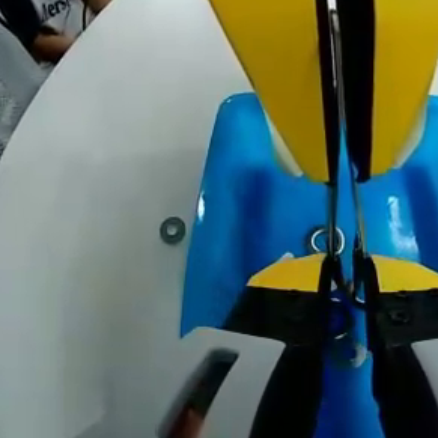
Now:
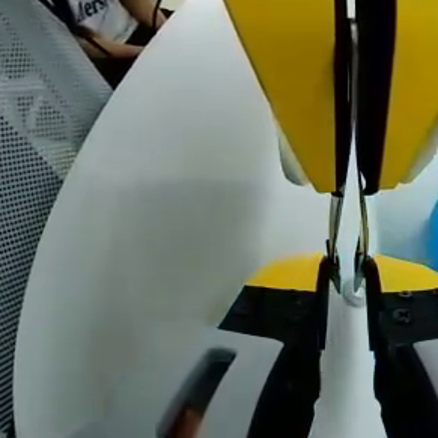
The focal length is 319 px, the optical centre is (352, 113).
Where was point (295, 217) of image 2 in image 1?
[145, 165]
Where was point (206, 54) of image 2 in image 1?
[120, 40]
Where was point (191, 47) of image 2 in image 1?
[111, 35]
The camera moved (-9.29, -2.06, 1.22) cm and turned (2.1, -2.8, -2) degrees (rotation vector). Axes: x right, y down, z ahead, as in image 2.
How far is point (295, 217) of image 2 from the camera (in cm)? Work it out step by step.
In image 1: (145, 165)
Lens distortion: too large to triangulate
Depth by eye ~ 16.1 cm
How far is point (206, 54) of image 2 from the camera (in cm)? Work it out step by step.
In image 1: (120, 40)
Lens distortion: too large to triangulate
Depth by eye ~ 25.9 cm
